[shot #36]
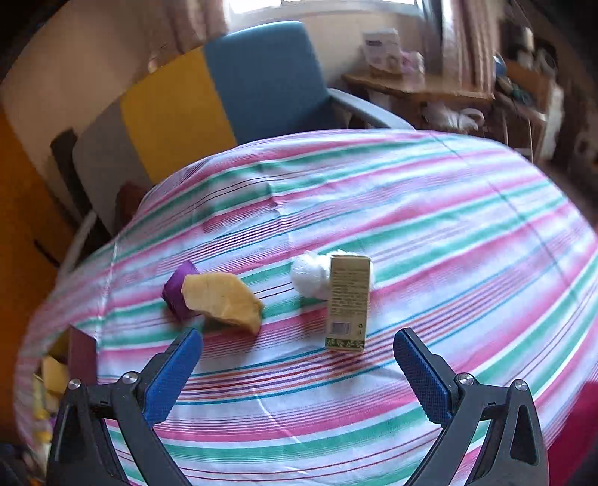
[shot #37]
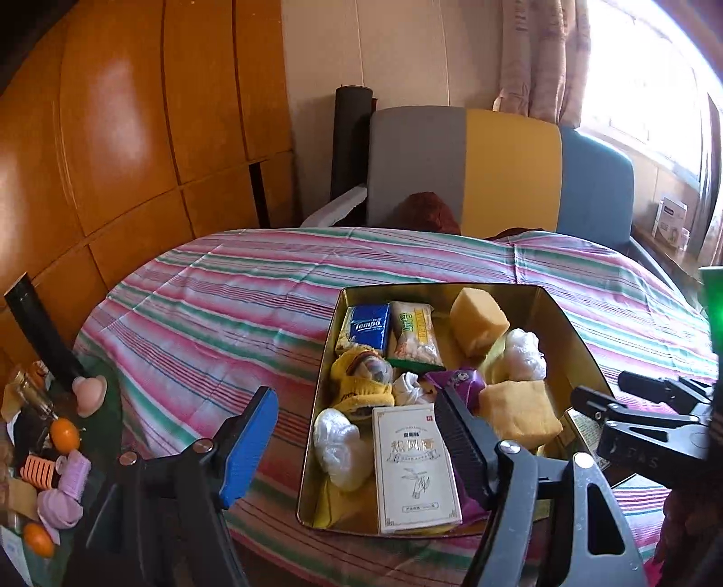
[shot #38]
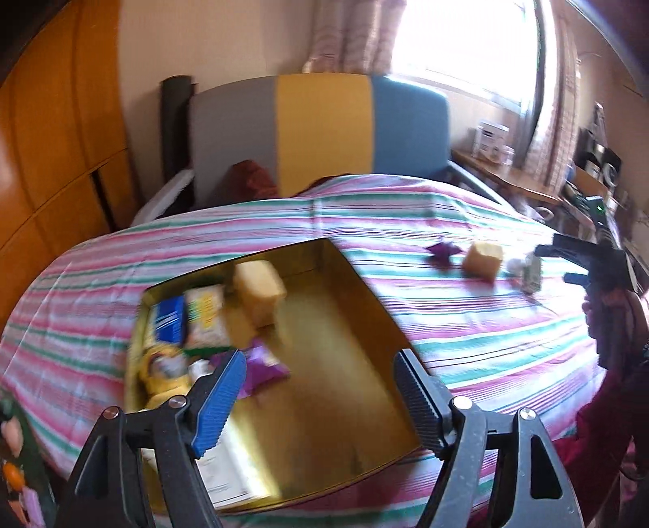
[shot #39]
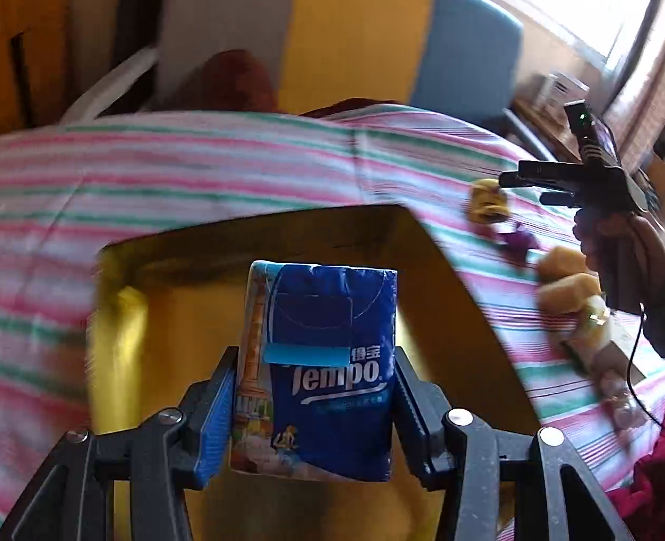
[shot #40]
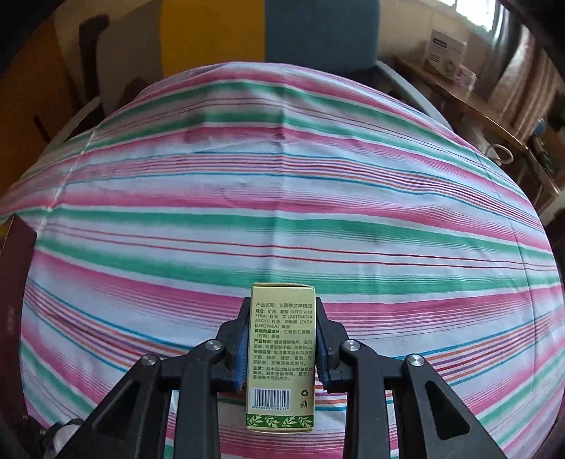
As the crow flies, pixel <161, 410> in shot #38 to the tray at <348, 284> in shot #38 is 271 mm.
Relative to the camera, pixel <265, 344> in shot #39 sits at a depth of 98 mm.
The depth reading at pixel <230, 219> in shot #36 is 320 mm.
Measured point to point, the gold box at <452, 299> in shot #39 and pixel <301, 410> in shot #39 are 203 mm apart.
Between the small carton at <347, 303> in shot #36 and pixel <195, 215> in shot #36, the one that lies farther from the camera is pixel <195, 215> in shot #36.
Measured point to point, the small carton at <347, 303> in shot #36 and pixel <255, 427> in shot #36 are 133 mm apart.
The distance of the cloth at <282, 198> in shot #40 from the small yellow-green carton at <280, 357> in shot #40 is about 122 mm.
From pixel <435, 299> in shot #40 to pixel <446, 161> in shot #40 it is 199 mm.
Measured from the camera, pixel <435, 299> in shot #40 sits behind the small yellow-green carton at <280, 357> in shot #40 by 46 mm.
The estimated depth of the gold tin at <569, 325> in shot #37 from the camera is 251 mm.
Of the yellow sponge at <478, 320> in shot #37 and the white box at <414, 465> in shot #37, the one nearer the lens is the white box.
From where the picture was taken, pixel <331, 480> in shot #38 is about 171 mm away.
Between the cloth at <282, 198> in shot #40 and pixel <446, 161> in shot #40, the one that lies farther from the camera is pixel <446, 161> in shot #40.
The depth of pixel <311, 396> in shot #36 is 166 mm.
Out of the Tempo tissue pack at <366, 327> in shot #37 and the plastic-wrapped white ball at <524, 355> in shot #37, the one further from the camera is the Tempo tissue pack.
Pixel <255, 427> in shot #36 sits 157 mm from the camera.
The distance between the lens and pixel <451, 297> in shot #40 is 130 mm.
